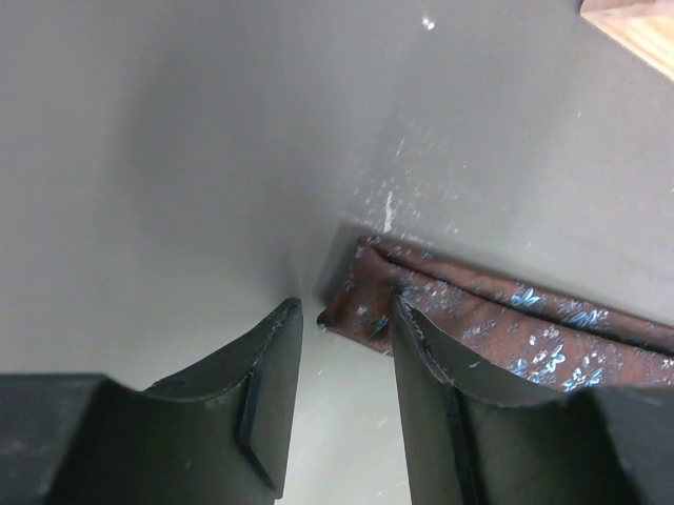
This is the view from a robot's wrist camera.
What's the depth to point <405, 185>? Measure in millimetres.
143 millimetres
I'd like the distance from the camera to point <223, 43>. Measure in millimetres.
114 millimetres
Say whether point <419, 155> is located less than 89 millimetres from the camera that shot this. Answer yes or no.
no
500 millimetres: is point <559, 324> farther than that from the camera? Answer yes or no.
no
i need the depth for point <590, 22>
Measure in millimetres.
135 millimetres
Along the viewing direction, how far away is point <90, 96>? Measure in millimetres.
111 millimetres
